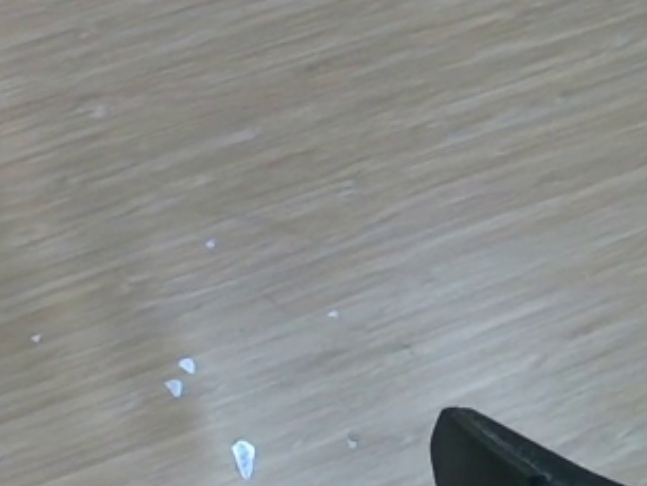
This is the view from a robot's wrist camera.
How far from the camera would you say the spot at (111, 346) is? 33.0 cm or so.
does the spot at (531, 389) exceed 81 cm in distance from the camera
Reply YES or NO. NO
Depth estimate for the spot at (645, 11), please. Somewhere near 41.4 cm.
distance from camera to the spot at (238, 18)? It's 36.3 cm away.
the depth at the spot at (22, 448)? Depth: 31.5 cm.
What is the distance between the camera and the spot at (501, 376)? Around 37.2 cm.
Quick one: depth of the spot at (597, 251)? 39.2 cm or so.
Can you measure the spot at (531, 389) to the spot at (645, 11)? Straight line: 18.3 cm.
